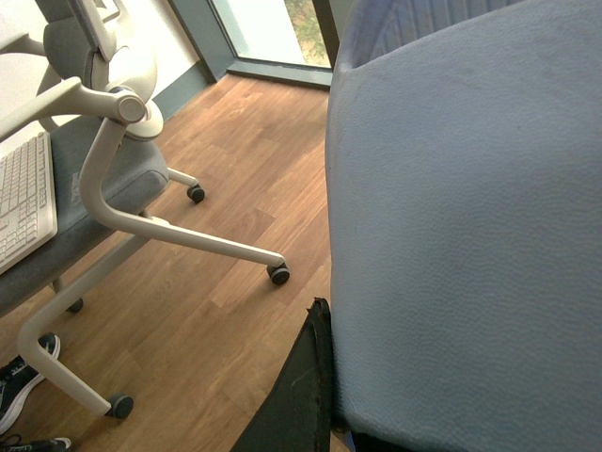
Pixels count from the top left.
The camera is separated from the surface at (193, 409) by 782 millimetres.
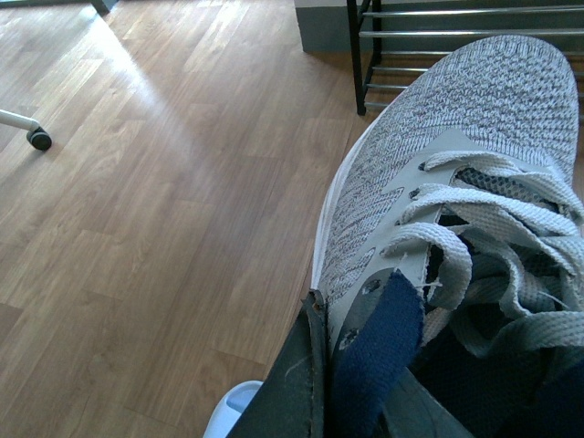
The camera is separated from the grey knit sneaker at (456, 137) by 121 millimetres.
